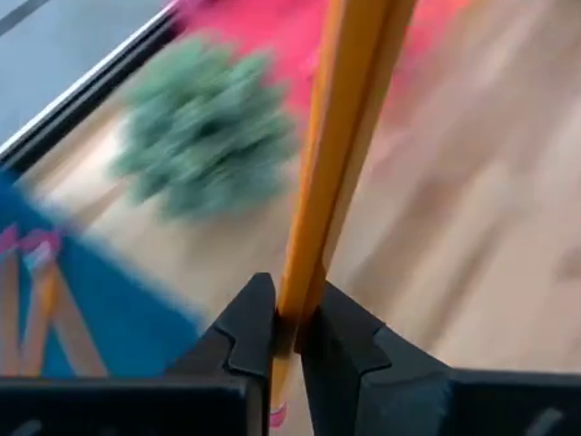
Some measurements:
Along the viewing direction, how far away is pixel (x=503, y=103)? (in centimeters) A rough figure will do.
48 centimeters

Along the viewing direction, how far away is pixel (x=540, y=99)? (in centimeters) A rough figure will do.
48 centimeters

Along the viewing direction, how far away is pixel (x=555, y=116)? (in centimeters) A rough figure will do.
48 centimeters

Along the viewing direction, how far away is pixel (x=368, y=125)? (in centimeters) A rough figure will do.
6 centimeters

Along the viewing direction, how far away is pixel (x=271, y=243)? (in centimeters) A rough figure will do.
39 centimeters

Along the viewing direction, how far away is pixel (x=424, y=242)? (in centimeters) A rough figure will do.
40 centimeters

